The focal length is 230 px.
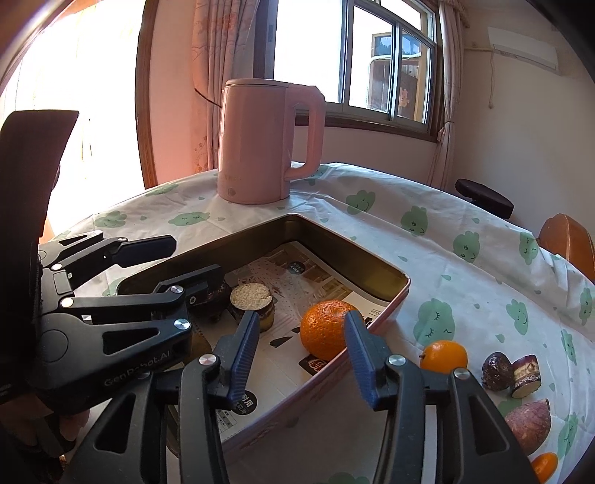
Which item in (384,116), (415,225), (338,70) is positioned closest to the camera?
(415,225)

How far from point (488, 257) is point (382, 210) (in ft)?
0.623

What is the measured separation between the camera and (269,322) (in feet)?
0.569

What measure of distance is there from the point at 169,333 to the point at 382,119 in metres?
1.836

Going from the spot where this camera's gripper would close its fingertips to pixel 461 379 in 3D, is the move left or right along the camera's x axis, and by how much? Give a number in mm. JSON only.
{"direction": "right", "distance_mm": 53}

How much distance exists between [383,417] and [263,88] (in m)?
0.407

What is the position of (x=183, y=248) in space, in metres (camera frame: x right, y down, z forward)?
(-0.147, -0.010, 0.263)

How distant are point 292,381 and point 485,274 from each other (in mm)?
296

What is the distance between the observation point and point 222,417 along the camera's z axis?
115 mm

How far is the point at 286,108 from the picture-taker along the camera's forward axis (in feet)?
0.999

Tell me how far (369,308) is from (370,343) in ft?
0.408

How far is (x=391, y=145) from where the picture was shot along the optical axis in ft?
4.894

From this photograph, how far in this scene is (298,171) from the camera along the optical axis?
36.8 cm

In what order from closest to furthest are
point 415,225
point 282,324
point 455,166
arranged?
point 282,324 → point 415,225 → point 455,166

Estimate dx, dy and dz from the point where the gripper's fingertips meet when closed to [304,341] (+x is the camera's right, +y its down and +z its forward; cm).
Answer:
(0.2, 2.3, 2.4)

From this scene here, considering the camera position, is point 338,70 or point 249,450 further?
point 338,70

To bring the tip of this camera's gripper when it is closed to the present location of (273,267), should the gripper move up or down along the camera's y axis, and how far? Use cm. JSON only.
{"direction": "up", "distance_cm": 2.4}

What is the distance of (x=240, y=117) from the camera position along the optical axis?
0.995 feet

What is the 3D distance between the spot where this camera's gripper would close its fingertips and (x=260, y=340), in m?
0.059

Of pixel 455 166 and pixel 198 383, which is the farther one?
pixel 455 166

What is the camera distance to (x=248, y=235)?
0.222 m

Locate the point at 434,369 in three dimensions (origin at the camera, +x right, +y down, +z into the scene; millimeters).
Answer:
(96, 81, 128)

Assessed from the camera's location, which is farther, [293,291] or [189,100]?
[189,100]

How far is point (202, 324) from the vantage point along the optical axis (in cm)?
17.5

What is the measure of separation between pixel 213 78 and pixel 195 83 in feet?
0.287

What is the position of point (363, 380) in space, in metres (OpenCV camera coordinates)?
(0.022, 0.043, 0.070)

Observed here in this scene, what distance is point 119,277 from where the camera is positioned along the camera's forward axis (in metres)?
0.209
